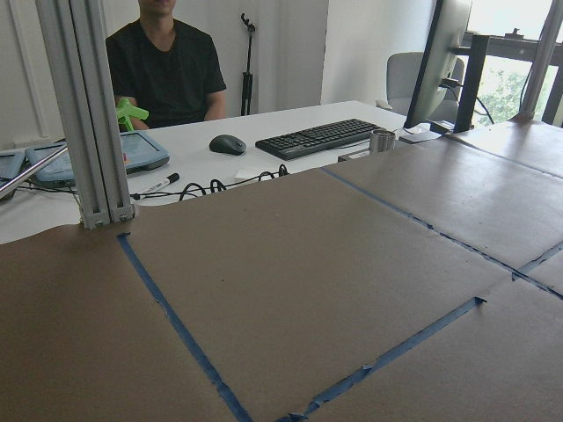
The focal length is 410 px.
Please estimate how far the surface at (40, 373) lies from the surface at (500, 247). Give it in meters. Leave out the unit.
0.572
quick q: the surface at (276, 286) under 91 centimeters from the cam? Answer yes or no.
yes
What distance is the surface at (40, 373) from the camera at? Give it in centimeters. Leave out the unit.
35.9
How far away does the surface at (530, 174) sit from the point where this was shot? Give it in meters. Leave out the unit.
0.820
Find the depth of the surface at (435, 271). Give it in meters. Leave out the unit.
0.519
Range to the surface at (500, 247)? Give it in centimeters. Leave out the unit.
57.6
